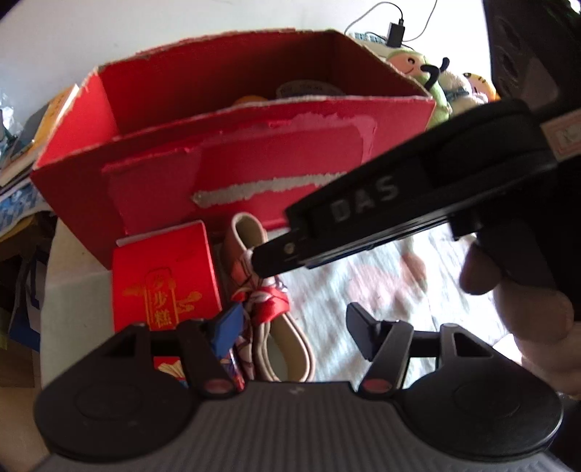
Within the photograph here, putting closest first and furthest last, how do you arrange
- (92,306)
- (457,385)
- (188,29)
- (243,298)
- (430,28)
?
1. (457,385)
2. (243,298)
3. (92,306)
4. (188,29)
5. (430,28)

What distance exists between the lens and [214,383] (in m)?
0.061

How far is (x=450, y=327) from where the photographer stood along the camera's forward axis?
0.288 feet

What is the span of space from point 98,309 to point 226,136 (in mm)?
187

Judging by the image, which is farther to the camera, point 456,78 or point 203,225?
point 456,78

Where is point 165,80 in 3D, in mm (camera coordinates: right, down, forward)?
(-153, -184, 243)

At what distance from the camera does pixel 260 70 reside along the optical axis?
0.277 meters

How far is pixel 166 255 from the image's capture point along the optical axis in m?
0.173

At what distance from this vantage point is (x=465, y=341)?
76mm

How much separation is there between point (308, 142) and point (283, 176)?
0.032m

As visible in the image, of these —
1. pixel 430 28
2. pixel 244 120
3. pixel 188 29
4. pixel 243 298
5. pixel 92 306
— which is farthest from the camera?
pixel 430 28

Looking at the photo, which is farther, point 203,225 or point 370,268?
point 370,268

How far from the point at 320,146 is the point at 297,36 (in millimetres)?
191

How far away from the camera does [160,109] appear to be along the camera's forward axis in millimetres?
272

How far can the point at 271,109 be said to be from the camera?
137mm

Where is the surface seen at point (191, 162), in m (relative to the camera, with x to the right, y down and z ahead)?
(-0.064, -0.047, 0.148)

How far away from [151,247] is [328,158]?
0.143 metres

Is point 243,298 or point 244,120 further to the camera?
point 243,298

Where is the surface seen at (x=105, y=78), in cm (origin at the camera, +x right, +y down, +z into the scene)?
(-21.7, -18.2, 20.2)

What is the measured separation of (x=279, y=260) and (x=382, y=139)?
124mm

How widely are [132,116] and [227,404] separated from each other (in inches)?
13.42

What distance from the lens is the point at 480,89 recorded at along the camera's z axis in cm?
31.6

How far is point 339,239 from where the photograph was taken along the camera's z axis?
7.5 cm
